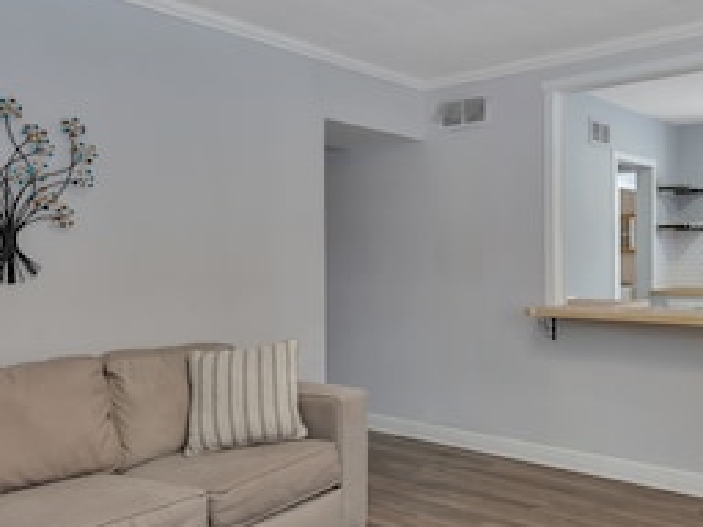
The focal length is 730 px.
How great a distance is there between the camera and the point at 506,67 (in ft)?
14.9

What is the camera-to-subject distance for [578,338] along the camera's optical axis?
4221mm

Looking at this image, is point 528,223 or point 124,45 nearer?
point 124,45

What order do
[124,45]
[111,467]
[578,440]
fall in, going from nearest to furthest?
1. [111,467]
2. [124,45]
3. [578,440]

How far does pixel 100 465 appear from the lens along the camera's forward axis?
287 centimetres

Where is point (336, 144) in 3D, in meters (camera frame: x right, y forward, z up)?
(-0.06, 5.30, 0.85)

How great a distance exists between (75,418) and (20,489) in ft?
0.99

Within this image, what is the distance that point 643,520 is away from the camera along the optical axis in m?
3.30

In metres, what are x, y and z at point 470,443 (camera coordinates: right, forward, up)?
(0.82, 4.73, -1.19)

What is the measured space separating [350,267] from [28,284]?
8.78 feet

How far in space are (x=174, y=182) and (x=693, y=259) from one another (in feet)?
16.3

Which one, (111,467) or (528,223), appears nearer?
(111,467)

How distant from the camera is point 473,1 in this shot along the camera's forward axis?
3.45 m

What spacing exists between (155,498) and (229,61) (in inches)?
89.6

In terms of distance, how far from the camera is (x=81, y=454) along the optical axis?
2838mm

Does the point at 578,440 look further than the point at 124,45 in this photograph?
Yes

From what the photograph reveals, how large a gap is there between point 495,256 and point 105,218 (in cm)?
235

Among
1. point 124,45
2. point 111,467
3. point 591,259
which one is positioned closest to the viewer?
point 111,467

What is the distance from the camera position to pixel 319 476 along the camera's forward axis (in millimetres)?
2888

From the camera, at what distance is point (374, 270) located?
5365 millimetres

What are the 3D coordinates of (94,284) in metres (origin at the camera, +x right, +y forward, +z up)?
(-1.08, 3.39, -0.09)

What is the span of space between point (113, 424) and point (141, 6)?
73.9 inches

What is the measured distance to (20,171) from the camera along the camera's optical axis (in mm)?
3168
